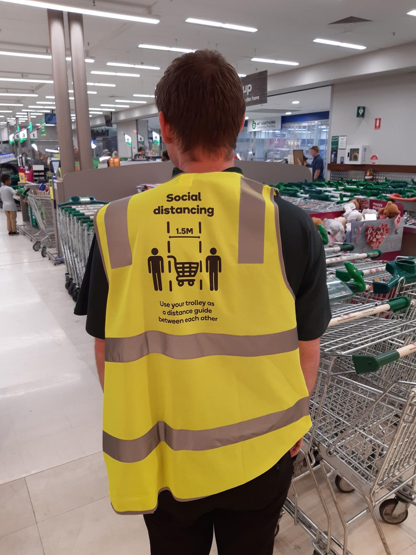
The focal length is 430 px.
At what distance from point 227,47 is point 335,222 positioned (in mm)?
9427

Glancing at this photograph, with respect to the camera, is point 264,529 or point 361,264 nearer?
point 264,529

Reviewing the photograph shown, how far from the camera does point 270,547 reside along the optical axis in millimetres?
1224

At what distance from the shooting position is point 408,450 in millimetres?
1739

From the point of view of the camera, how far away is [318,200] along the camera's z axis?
578 centimetres

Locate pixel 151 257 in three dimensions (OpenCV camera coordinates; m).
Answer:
(-0.13, -0.04, 0.96)

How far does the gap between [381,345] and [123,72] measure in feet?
48.9

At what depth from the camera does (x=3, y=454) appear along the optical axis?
8.71 feet

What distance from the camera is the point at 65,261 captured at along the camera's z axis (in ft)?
20.5

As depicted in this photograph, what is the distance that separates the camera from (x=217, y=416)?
989 mm

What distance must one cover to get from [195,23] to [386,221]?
24.5 feet

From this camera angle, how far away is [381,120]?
12.2 m

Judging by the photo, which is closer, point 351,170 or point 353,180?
point 353,180

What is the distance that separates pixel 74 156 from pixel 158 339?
8.94 meters

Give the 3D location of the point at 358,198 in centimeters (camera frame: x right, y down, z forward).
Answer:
(185, -97, 523)

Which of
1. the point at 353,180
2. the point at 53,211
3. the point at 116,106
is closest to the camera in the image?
the point at 53,211

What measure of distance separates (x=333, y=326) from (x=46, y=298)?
4.55 m

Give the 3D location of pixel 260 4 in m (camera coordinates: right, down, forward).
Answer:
(0.98, -5.08, 7.96)

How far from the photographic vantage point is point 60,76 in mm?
8016

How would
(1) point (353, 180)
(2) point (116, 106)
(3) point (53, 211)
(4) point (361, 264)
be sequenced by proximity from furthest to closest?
(2) point (116, 106) > (1) point (353, 180) > (3) point (53, 211) > (4) point (361, 264)

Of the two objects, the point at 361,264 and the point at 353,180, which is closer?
the point at 361,264

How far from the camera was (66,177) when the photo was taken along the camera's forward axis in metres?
6.96

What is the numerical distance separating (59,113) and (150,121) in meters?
20.8
